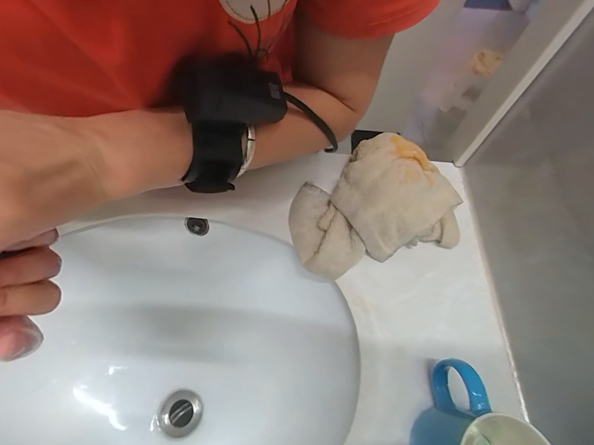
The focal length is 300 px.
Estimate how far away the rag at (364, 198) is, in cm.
39.2
